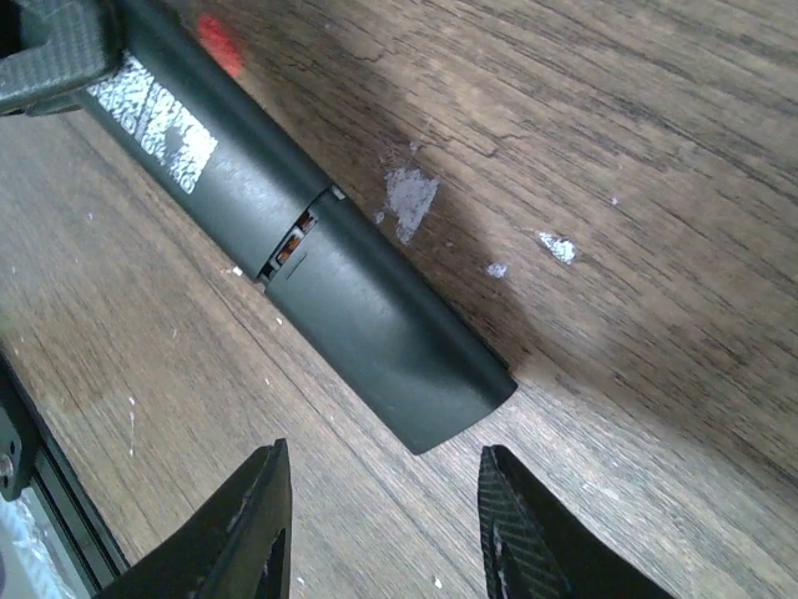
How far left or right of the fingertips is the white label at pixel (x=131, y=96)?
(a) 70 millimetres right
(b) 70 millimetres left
b
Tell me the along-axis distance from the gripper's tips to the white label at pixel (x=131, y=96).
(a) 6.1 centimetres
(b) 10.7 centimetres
a
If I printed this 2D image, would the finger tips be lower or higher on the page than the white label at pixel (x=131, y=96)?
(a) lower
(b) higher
a
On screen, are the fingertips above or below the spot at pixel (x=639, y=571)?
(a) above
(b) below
a
